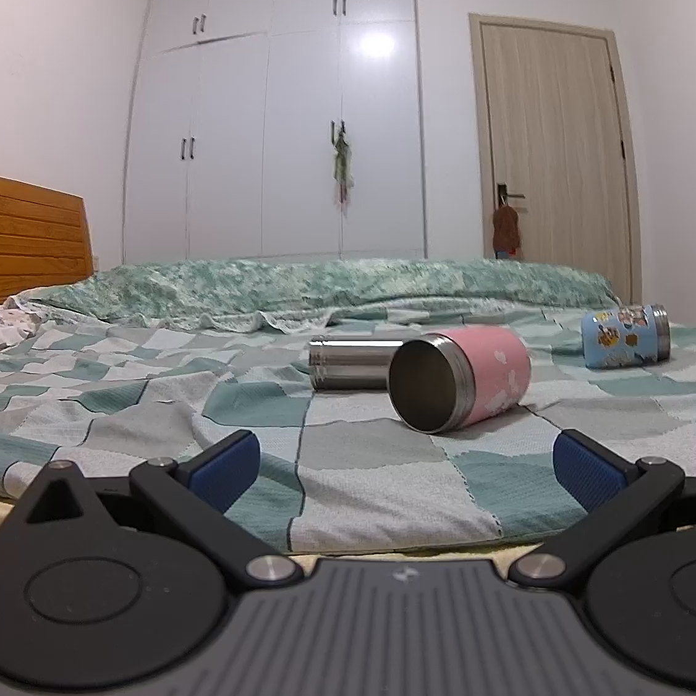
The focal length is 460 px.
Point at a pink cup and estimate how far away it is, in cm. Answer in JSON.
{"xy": [449, 380], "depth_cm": 34.0}
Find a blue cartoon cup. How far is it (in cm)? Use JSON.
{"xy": [620, 335], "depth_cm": 54.7}
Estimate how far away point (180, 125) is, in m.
2.271
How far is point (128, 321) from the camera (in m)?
1.031
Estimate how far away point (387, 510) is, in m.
0.213
